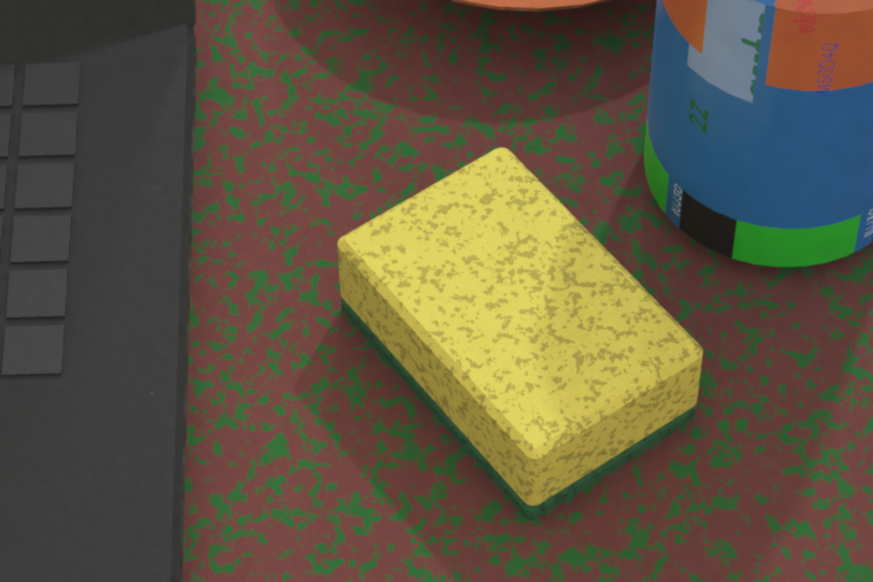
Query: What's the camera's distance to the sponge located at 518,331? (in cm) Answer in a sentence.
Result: The depth is 71.0 centimeters.
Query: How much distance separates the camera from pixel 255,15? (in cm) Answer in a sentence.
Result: The depth is 82.1 centimeters.
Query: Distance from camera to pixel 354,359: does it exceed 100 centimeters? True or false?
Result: false
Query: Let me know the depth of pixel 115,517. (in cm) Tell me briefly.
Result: Looks like 70.0 centimeters.
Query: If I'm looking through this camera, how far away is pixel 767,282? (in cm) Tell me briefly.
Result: Depth: 75.9 centimeters.
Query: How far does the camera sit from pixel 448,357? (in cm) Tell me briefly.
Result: About 70.5 centimeters from the camera.
